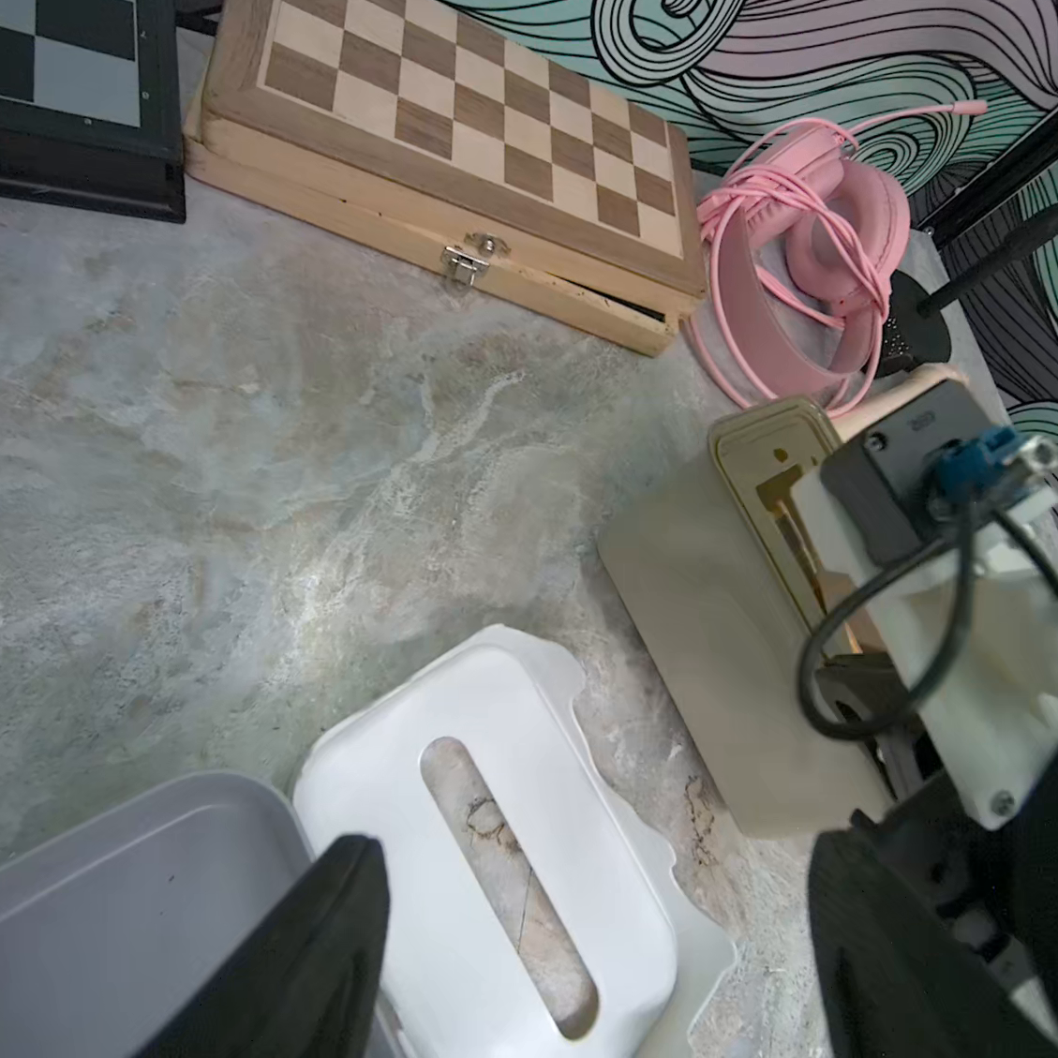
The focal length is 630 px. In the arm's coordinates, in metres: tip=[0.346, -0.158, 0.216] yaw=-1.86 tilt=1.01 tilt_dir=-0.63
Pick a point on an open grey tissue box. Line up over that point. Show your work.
Open grey tissue box: pixel (50, 909)
Where the gripper would land: (367, 849)
Offset right in the picture ≈ -0.100 m
Offset up in the picture ≈ -0.016 m
Picture right, in the arm's axes = (cos(yaw), sin(yaw)) = (cos(-1.86), sin(-1.86)) = (-0.285, -0.958)
Picture up, in the arm's axes = (-sin(yaw), cos(yaw)) = (0.958, -0.285)
Move = offset right × picture right + offset up × picture up = -0.100 × (-0.285, -0.958) + (-0.016) × (0.958, -0.285) = (0.013, 0.100) m
New position = tip + move = (0.346, -0.158) + (0.013, 0.100) = (0.359, -0.058) m
Length of the move = √(0.013² + 0.100²) = 0.101 m
Lined up before moving (within 0.02 m)? 0.101 ≥ 0.02, so no
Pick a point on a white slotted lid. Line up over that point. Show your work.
White slotted lid: pixel (393, 810)
Where the gripper would land: (367, 849)
Offset right in the picture ≈ 0.008 m
Offset up in the picture ≈ 0.014 m
Picture right, in the arm's axes = (cos(yaw), sin(yaw)) = (cos(-1.86), sin(-1.86)) = (-0.285, -0.958)
Picture up, in the arm's axes = (-sin(yaw), cos(yaw)) = (0.958, -0.285)
Move = offset right × picture right + offset up × picture up = 0.008 × (-0.285, -0.958) + 0.014 × (0.958, -0.285) = (0.011, -0.012) m
New position = tip + move = (0.346, -0.158) + (0.011, -0.012) = (0.357, -0.170) m
Length of the move = √(0.011² + (-0.012)²) = 0.016 m
Lined up before moving (within 0.02 m)? 0.016 < 0.02, so yes
